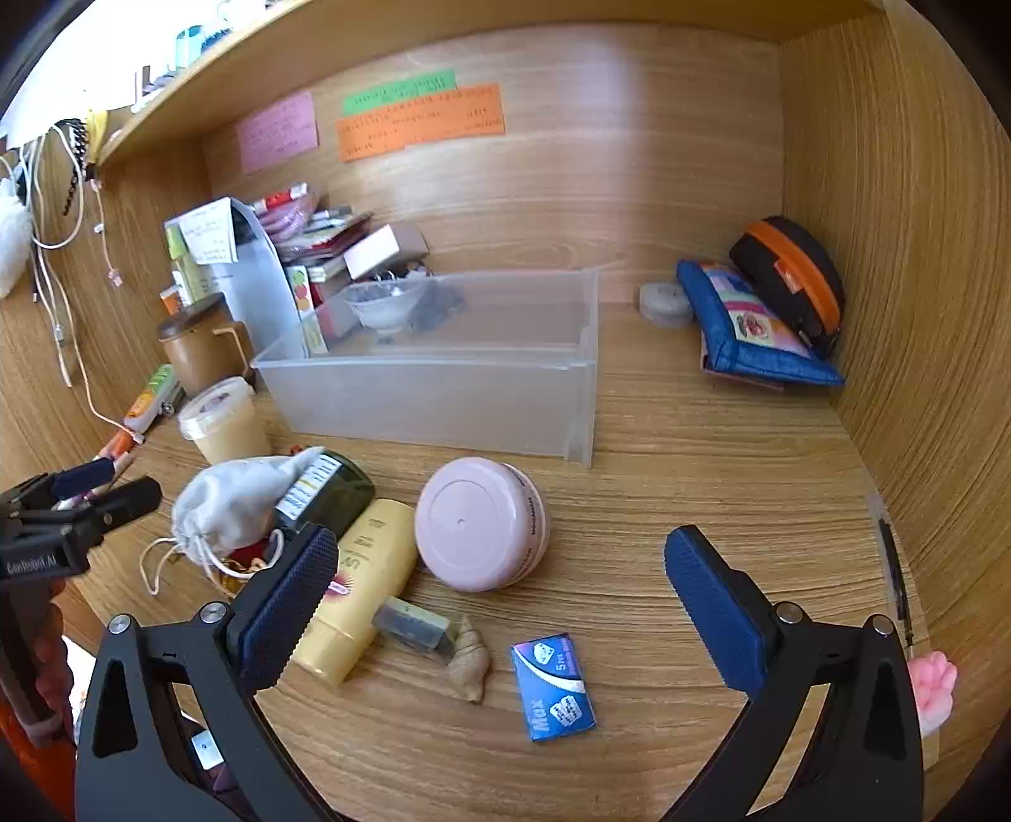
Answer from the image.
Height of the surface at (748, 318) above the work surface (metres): 0.063
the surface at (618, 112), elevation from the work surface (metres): 0.233
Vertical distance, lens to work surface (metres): 0.181
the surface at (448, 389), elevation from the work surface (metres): 0.053
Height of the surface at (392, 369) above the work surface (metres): 0.068
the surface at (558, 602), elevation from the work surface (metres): 0.000
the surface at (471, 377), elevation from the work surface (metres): 0.063
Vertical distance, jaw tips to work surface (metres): 0.072
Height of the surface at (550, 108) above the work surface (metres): 0.238
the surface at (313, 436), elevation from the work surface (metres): 0.000
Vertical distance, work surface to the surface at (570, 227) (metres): 0.095
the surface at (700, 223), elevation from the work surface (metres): 0.110
